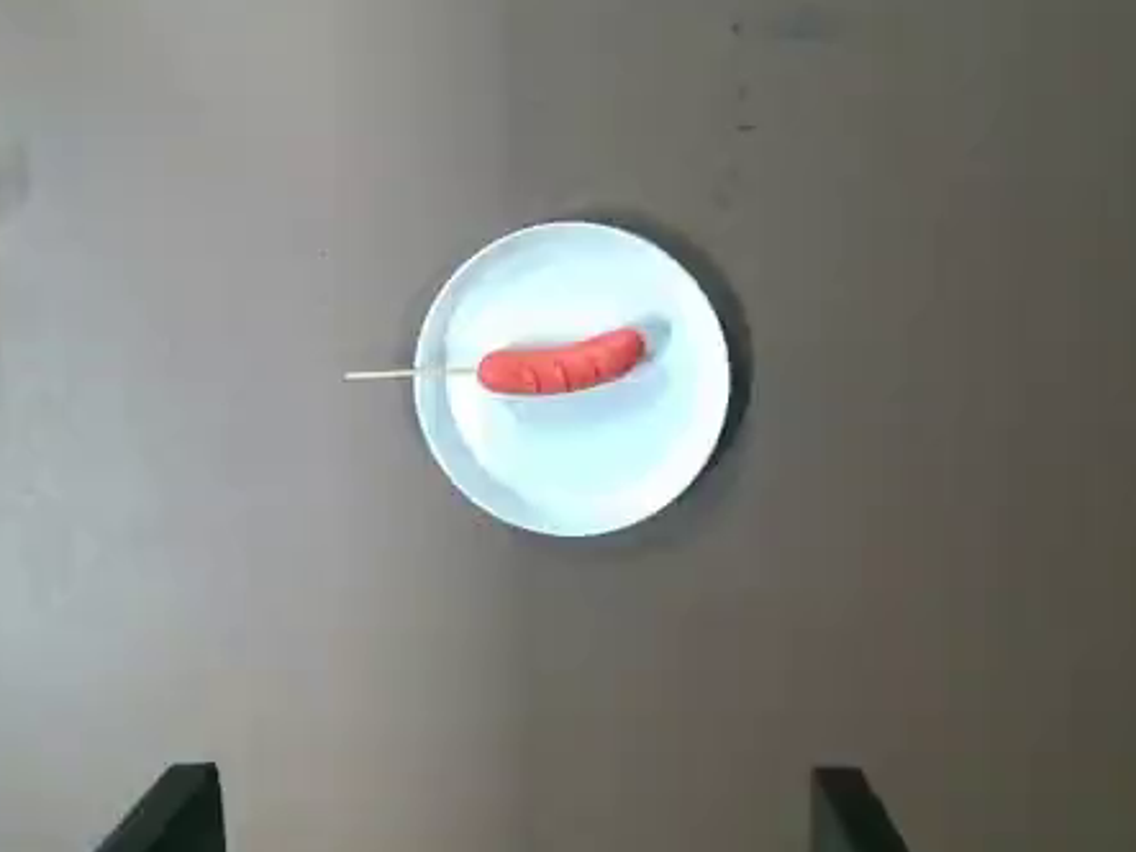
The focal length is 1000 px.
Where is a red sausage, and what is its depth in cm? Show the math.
Location: (532, 370)
Edge pixels: (481, 380), (645, 351)
Apparent span = √((645 − 481)² + (380 − 351)²) = 167 px
Real span ≈ 9.6 cm
Depth = focal length × real span / apparent span = 1000 × 9.6 / 167 = 57.5 cm
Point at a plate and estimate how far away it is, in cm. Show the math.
Location: (593, 460)
Edge pixels: (571, 221), (571, 535)
Apparent span = 535 − 221 = 314 px
Real span ≈ 18.5 cm
Depth = focal length × real span / apparent span = 1000 × 18.5 / 314 = 58.9 cm
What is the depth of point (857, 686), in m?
0.619
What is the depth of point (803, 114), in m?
0.573
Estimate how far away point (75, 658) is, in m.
0.637
